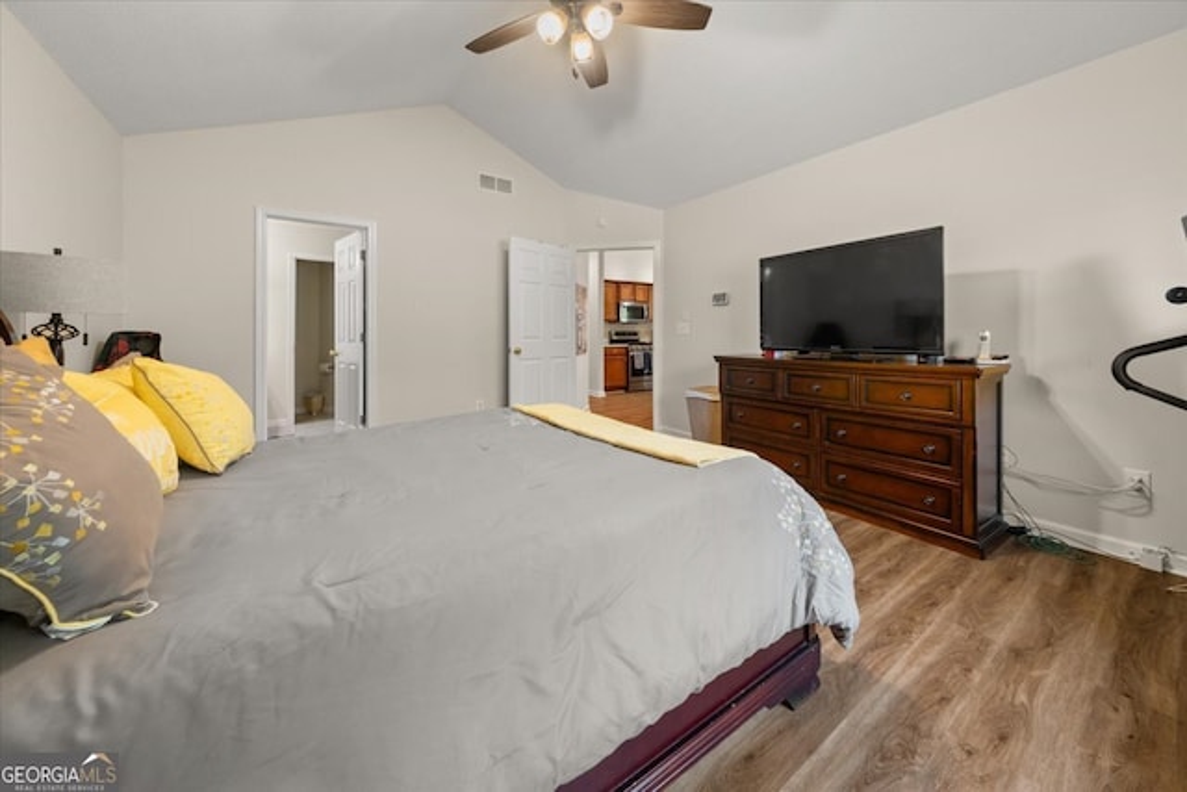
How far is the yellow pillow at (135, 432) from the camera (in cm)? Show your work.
Endpoints: (69, 370), (174, 490)
Actual size ≈ 39.3 cm
Size in pixels = √((174 - 69)² + (490 - 370)²) = 159 px
Focal length ≈ 500 px
Depth = focal length × actual size / size in pixels = 500 × 39.3 / 159 = 123.6 cm
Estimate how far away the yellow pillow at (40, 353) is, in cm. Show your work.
Endpoints: (20, 340), (59, 366)
Actual size ≈ 13.9 cm
Size in pixels = √((59 - 20)² + (366 - 340)²) = 47 px
Depth = focal length × actual size / size in pixels = 500 × 13.9 / 47 = 147.9 cm
